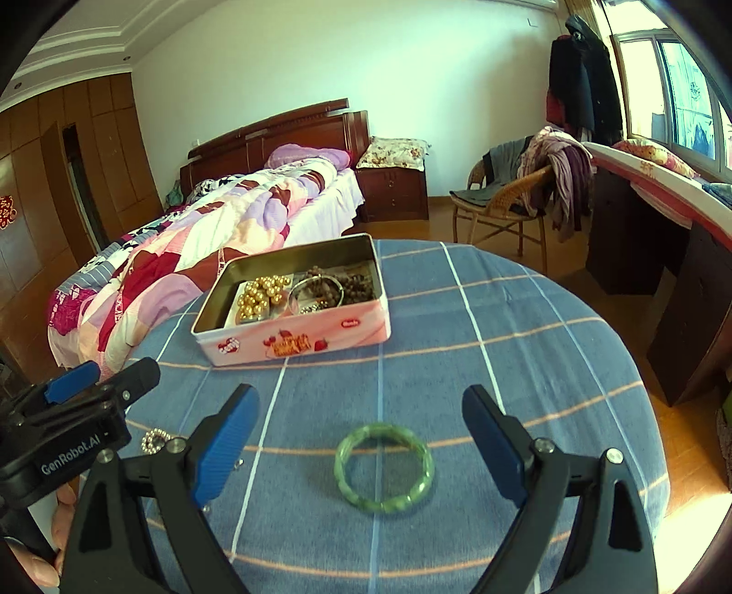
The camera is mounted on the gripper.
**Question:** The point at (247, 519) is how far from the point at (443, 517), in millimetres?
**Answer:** 127

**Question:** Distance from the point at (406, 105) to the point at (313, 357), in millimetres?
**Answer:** 2405

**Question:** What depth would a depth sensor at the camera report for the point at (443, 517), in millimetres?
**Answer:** 127

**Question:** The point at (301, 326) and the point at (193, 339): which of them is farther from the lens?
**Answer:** point at (193, 339)

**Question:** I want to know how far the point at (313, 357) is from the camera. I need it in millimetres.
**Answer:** 262

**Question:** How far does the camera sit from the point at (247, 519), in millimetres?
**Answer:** 141

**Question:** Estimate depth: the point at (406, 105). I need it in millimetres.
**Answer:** 1842

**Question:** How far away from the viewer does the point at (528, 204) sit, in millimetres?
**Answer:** 937

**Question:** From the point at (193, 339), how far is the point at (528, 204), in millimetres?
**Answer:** 1204

